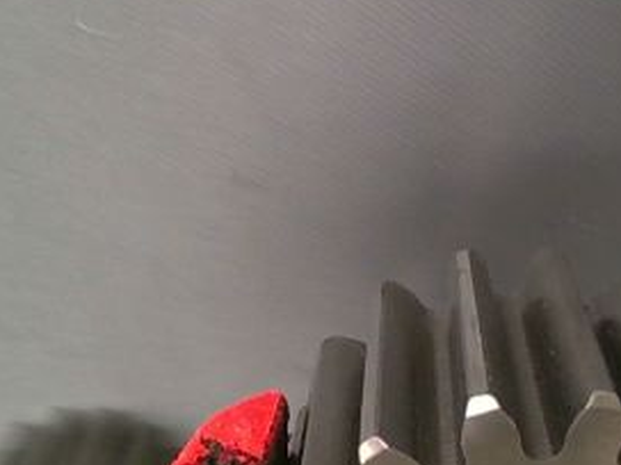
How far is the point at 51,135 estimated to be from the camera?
0.153 meters

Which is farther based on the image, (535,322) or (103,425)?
(103,425)

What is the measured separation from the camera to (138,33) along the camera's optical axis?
0.144 meters

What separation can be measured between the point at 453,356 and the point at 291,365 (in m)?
0.088

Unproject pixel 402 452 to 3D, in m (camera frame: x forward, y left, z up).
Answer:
(0.075, -0.008, -0.019)

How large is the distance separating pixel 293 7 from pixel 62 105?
0.136 ft

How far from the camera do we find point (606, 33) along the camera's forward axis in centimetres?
13.8

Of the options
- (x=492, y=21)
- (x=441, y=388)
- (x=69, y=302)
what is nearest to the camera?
(x=441, y=388)

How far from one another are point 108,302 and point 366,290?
1.83 inches

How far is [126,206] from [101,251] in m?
0.010

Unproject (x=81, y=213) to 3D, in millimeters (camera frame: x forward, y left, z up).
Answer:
(159, 39, 4)

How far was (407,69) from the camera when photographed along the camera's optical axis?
14.4 cm

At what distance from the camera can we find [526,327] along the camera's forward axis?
8.7 centimetres

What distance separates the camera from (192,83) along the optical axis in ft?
0.484

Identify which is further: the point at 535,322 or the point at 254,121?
the point at 254,121

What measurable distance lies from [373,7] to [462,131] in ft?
0.085

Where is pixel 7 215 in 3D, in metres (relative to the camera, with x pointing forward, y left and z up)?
(0.160, 0.051, 0.003)

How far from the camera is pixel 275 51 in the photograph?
0.144 meters

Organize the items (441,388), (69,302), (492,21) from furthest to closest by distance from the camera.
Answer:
(69,302)
(492,21)
(441,388)

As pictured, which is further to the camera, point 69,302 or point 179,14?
point 69,302

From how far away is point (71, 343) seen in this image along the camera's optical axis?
0.560 feet

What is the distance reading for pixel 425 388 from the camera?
0.278 ft
